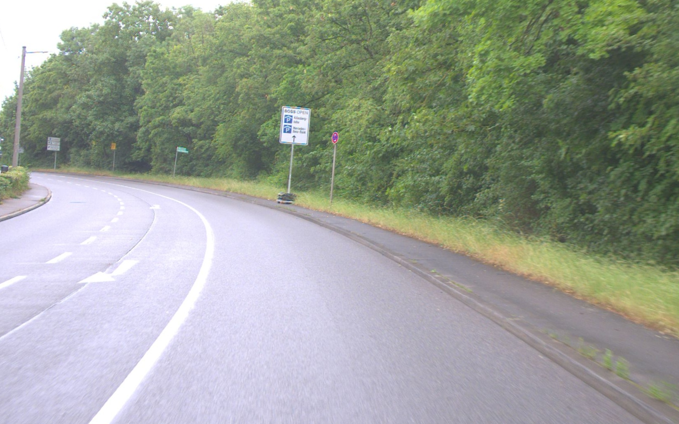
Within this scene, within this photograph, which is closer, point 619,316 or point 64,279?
point 619,316

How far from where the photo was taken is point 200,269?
2188 centimetres

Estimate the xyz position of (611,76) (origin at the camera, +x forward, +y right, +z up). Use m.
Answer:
(23.61, 4.53, 2.24)

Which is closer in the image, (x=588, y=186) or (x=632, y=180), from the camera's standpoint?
(x=632, y=180)

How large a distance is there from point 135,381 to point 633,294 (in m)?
6.85

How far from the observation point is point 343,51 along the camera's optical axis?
65.7 m

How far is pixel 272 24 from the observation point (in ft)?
254

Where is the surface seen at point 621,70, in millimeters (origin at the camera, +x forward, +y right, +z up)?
(21728, 4329, 2156)

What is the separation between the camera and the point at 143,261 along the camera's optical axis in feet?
78.0

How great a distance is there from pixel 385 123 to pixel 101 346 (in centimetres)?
4227

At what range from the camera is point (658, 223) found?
20.9 m

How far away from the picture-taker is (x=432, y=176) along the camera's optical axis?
4261 centimetres

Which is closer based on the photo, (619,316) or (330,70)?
(619,316)

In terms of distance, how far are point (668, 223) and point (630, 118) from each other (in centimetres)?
216

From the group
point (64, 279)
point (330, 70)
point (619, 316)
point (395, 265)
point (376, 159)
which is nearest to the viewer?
point (619, 316)

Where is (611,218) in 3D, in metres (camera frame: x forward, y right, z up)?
(23.57, 4.52, -0.11)

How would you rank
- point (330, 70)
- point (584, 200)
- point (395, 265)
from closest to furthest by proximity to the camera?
point (395, 265)
point (584, 200)
point (330, 70)

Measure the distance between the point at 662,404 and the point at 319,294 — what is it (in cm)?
949

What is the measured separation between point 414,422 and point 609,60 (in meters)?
12.5

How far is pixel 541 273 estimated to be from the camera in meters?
20.1

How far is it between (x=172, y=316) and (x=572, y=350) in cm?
486

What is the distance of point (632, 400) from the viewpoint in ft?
30.9

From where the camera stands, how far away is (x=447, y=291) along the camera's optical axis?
18.7 m
